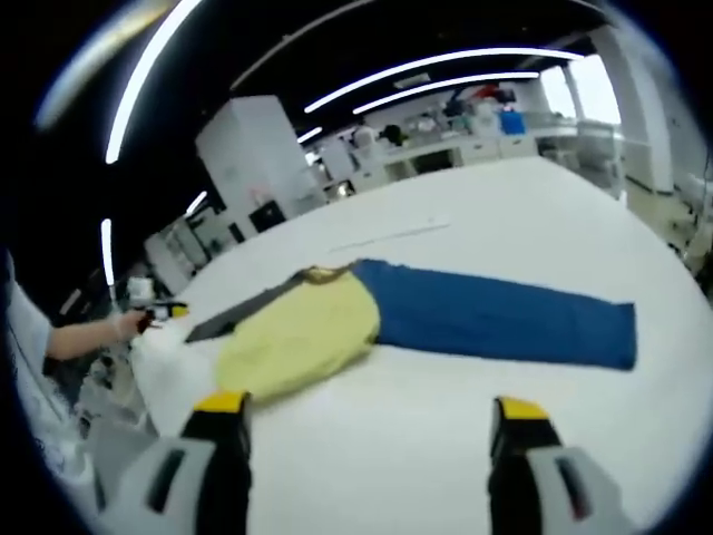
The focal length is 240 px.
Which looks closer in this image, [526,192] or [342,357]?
[342,357]

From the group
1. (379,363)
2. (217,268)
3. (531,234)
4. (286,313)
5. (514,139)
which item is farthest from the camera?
(514,139)

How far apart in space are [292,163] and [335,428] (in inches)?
133.52

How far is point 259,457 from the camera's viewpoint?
0.191m

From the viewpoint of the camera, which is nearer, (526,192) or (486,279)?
(486,279)

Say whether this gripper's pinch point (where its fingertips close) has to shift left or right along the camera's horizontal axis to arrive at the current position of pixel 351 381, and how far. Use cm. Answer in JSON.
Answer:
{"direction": "left", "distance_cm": 2.8}

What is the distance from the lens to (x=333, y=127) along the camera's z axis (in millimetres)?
5199

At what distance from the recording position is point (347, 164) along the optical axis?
227.6cm

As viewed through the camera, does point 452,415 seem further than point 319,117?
No

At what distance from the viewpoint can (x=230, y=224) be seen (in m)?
2.968

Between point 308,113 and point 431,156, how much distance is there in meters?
3.570

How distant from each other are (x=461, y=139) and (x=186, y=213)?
21.355 feet

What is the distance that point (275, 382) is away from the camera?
26.3cm

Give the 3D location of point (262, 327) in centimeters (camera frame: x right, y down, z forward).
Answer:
(-19.7, 7.0, 40.5)

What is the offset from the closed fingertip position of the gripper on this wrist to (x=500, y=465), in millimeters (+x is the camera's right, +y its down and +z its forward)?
(38, 10, -70)

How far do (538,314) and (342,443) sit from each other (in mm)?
238

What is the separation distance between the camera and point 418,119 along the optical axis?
4885 mm

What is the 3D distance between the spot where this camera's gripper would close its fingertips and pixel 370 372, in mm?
120

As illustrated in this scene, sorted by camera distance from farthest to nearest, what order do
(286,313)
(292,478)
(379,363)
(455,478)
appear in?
(286,313), (379,363), (292,478), (455,478)

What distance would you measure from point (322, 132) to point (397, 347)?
22.017 feet

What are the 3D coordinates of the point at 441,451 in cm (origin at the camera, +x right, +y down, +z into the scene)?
(5.9, 12.9, 14.7)

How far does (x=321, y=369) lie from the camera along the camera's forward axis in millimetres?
257

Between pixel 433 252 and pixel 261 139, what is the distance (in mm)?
3060

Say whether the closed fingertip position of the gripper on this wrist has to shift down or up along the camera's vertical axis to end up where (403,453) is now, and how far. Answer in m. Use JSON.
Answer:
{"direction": "down", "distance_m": 0.080}

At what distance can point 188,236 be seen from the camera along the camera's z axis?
484.5cm

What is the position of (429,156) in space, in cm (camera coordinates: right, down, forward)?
(86.8, -186.0, 279.9)

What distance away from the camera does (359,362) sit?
261 millimetres
